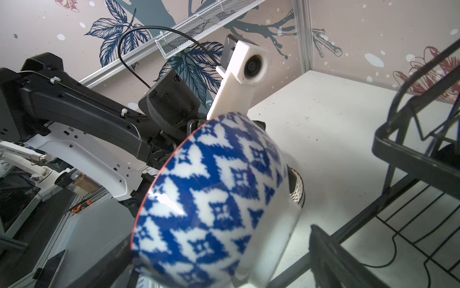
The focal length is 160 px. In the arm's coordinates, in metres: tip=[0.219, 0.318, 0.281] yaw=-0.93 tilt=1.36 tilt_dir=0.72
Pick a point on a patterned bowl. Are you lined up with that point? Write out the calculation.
Patterned bowl: at (211, 198)
Spot straight below the gripper: (229, 234)
Offset right in the image ≈ 0.007 m (measured in the arm's xy plane; from this camera angle, the point appears left of the landing spot)
Offset up in the image ≈ -0.004 m
Image right, in the arm's axes = (cos(yaw), sin(yaw)) = (cos(-0.93), sin(-0.93)) = (0.598, -0.802)
Image up, in the arm's axes = (-sin(yaw), cos(yaw)) = (0.802, 0.598)
Move = offset right · image right + offset up · image up = 0.007 · (0.598, -0.802) + (-0.004) · (0.802, 0.598) = (0.001, -0.008) m
Goal = tip + move = (0.219, 0.318) + (0.001, -0.008) = (0.220, 0.310) m
Distance to move = √(0.001² + (-0.008)²) = 0.008 m
Lined up (within 0.02 m)? 0.008 < 0.02, so yes
